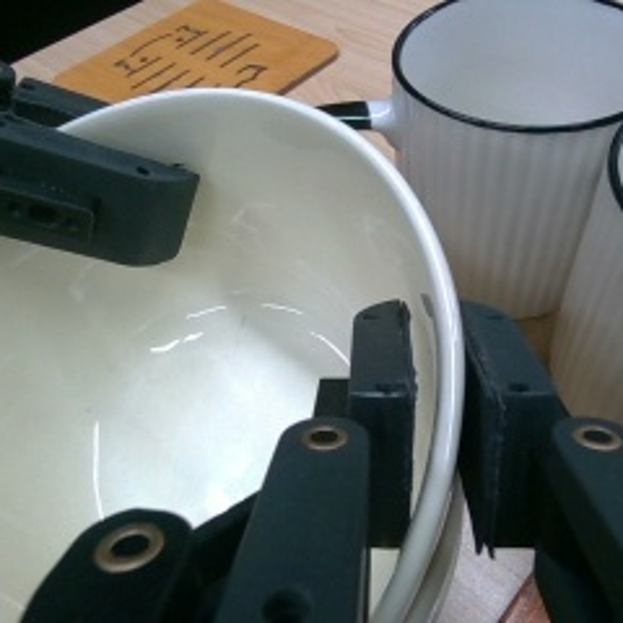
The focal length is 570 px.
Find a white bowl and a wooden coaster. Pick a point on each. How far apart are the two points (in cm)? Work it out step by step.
White bowl: pixel (66, 388), depth ≈ 14.0 cm
Wooden coaster: pixel (214, 45), depth ≈ 38.1 cm
Difference in the image plane ≈ 20.3 cm
Depth difference = 38.1 - 14.0 = 24.1 cm
Straight-line distance = sqrt(difference in the image plane^2 + depth difference^2) = sqrt(20.3^2 + 24.1^2) = 31.5 cm
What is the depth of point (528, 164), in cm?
16.2
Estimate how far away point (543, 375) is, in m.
0.075
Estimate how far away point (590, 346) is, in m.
0.168
